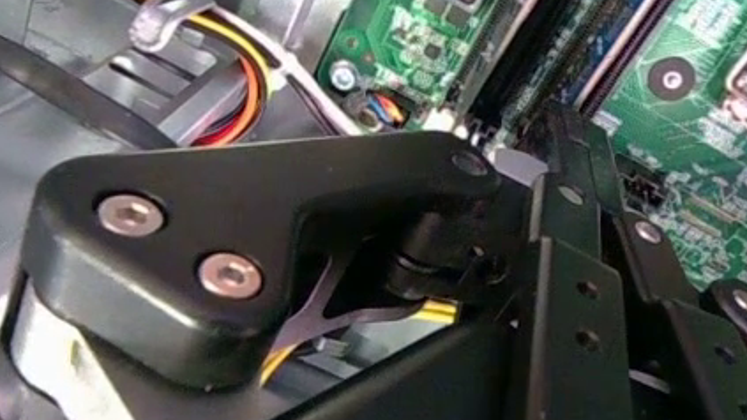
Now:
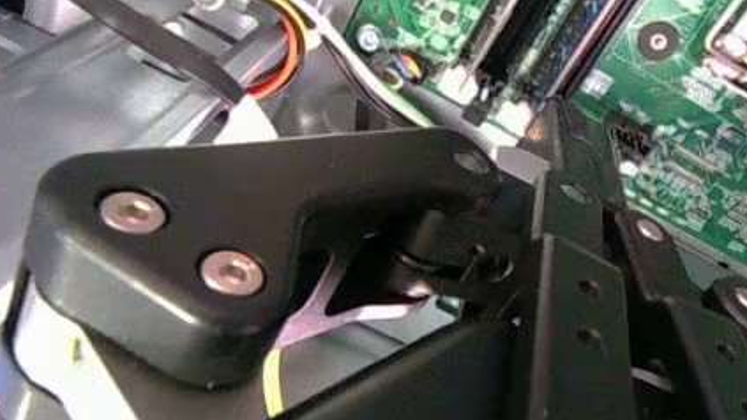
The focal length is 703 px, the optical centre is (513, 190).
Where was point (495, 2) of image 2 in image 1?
[486, 37]
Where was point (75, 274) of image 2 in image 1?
on the gripper
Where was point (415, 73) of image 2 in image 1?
[396, 116]
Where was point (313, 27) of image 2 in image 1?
[277, 66]
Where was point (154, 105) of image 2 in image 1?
hidden
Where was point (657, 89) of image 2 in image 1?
[670, 132]
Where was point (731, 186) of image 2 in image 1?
out of view
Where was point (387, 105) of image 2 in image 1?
hidden
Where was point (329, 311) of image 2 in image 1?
on the gripper
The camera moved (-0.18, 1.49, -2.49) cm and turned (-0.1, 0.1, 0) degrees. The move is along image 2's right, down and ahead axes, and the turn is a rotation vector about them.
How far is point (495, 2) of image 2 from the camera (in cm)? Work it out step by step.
Same point in image 1: (486, 37)
Lens distortion: small
Without the rotation = (486, 37) rotated by (0.1, -0.1, 0) degrees = (485, 36)
Shift in y = 36 − 2 = 34 px
Pixels from centre = 36 − 190 = -154 px
Depth = (focal length × move down − pixels from centre × move ahead) / shift = (703 × 1.49 − (-154) × (-2.49)) / 34 = (1047.47 − 383.46) / 34 = 664.01 / 34 = 19.5 cm
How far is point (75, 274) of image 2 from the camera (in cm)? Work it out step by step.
Same point in image 1: it moves with the camera, so can't triangulate
Depth ≈ 7.0 cm
